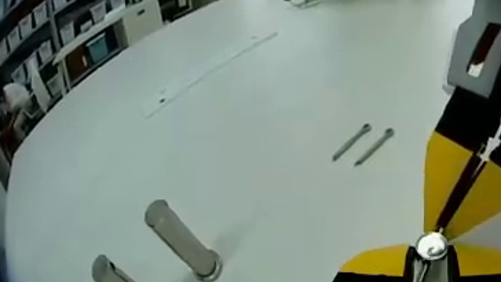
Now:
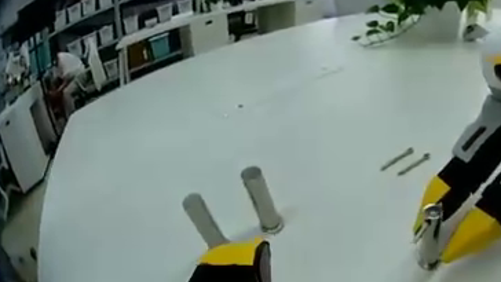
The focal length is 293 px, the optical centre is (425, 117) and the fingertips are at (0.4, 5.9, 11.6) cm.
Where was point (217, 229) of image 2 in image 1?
out of view
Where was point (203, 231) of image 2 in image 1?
out of view
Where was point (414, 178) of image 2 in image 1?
[378, 164]
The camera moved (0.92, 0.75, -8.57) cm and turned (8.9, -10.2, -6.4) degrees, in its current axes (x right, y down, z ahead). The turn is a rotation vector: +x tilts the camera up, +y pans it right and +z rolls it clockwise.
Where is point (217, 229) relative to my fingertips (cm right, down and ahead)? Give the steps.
Match in image 1: out of view, so can't triangulate
Depth ≈ 18.7 cm
Right of the camera ≈ -17.5 cm
Down from the camera ≈ 9.4 cm
Offset = (right, down, depth) - fingertips = (-17.5, 9.4, 18.7) - (0.4, 5.9, 11.6) = (-17.9, 3.5, 7.1) cm
Is that point where the fingertips would close? no
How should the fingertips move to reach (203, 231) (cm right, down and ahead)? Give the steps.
Match in image 1: out of view, so can't triangulate
Depth ≈ 17.2 cm
Right of the camera ≈ -18.0 cm
Down from the camera ≈ 9.2 cm
Offset = (right, down, depth) - fingertips = (-18.0, 9.2, 17.2) - (0.4, 5.9, 11.6) = (-18.4, 3.3, 5.6) cm
Is that point where the fingertips would close? no
